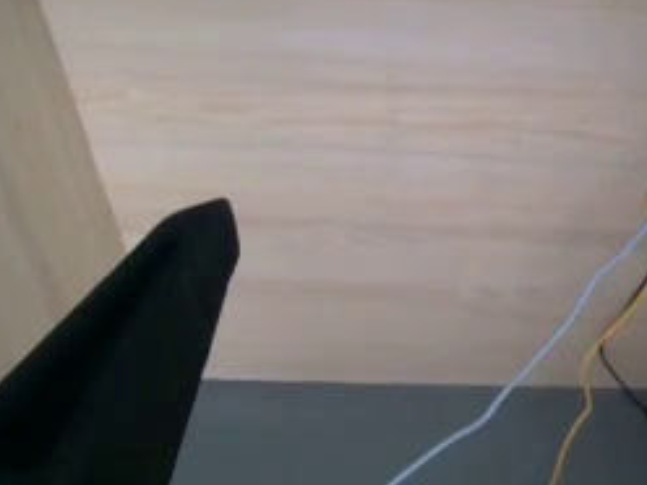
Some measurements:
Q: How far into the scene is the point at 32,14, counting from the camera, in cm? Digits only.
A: 99.1
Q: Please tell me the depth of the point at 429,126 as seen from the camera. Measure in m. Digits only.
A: 1.041
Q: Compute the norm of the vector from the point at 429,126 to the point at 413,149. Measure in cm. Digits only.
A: 4.0
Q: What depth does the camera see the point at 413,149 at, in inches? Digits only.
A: 42.0
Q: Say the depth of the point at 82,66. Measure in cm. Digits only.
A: 105.4
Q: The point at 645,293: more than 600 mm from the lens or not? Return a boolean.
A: True
